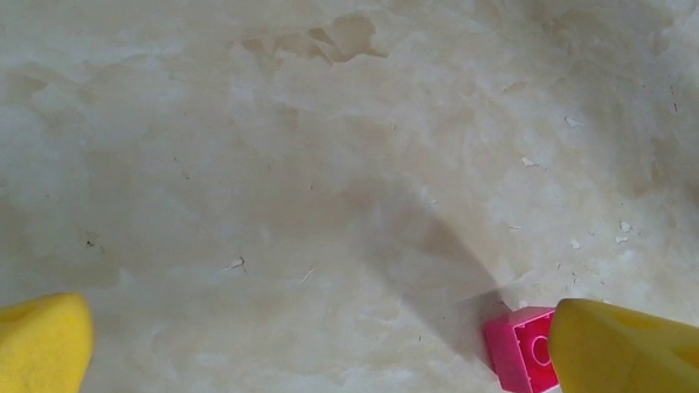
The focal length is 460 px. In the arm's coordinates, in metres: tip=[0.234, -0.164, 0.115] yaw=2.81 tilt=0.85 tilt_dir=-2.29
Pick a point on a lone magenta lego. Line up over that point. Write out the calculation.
Lone magenta lego: pixel (524, 350)
Going straight down, the gripper lands at: (217, 311)
Offset right in the picture ≈ 0.138 m
Offset up in the picture ≈ -0.017 m
Picture right, in the arm's axes = (cos(yaw), sin(yaw)) = (cos(2.81), sin(2.81)) = (-0.946, 0.326)
Picture up, in the arm's axes = (-sin(yaw), cos(yaw)) = (-0.326, -0.946)
Move = offset right × picture right + offset up × picture up = 0.138 × (-0.946, 0.326) + (-0.017) × (-0.326, -0.946) = (-0.125, 0.061) m
Goal = tip + move = (0.234, -0.164) + (-0.125, 0.061) = (0.109, -0.103) m
Length of the move = √((-0.125)² + 0.061²) = 0.139 m
Lined up already (within 0.02 m)? 0.139 ≥ 0.02, so no
